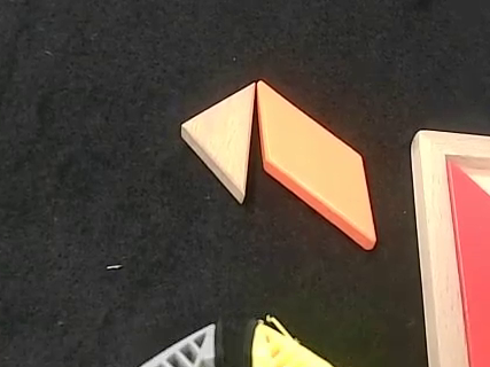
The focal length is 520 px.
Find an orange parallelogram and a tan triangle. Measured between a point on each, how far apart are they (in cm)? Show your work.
Orange parallelogram: at (317, 162), depth ≈ 18.5 cm
Tan triangle: at (223, 138), depth ≈ 18.9 cm
Gap across the image ≈ 3.5 cm
Depth gap = 18.9 − 18.5 = 0.4 cm
Straight-line distance = √(gap across the image² + depth gap²) = √(3.5² + 0.4²) = 3.5 cm
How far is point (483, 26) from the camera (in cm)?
22.6
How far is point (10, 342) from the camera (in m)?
0.161
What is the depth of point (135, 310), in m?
0.169
